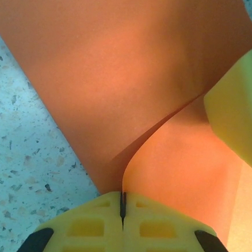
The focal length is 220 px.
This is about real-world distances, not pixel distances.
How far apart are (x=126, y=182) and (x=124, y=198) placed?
11mm

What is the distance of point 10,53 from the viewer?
0.09 metres

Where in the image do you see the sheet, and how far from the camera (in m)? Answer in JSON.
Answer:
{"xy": [110, 71], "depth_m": 0.091}

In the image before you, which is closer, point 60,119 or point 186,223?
point 186,223

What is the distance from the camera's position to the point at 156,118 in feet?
0.31

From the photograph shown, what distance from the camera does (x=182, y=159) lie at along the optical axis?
9.4cm

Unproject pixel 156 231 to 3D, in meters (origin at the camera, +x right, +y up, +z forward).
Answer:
(0.010, -0.033, 0.071)

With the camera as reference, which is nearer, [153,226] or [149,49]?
[153,226]

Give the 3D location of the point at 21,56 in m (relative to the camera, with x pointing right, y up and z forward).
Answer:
(-0.042, 0.028, 0.088)

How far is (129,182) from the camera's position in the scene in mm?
93

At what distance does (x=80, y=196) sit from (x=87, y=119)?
0.03 meters

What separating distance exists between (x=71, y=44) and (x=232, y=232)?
10.7cm

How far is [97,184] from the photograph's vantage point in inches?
3.68

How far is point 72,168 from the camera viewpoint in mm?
94

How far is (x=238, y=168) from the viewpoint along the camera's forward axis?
97 millimetres

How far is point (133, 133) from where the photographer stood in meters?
0.09

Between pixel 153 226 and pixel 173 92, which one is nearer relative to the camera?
pixel 153 226
